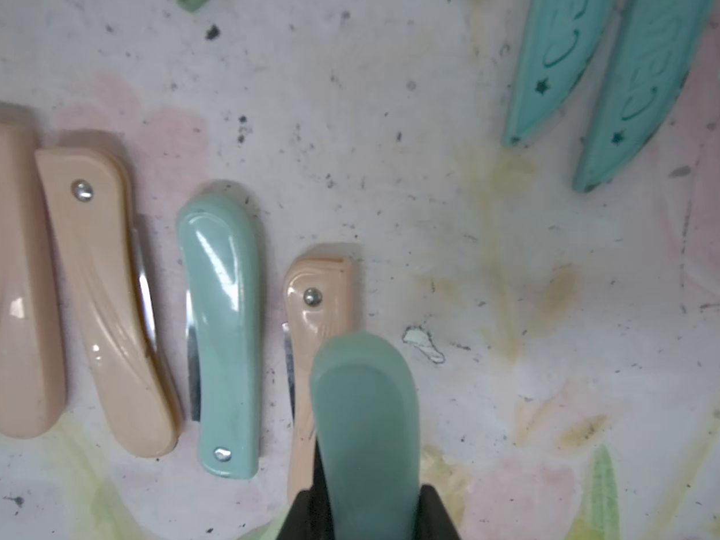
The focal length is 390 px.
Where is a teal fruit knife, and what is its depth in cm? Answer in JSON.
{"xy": [218, 245], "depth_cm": 11.3}
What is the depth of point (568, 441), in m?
0.153
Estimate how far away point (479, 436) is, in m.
0.151
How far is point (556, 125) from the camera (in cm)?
11.1
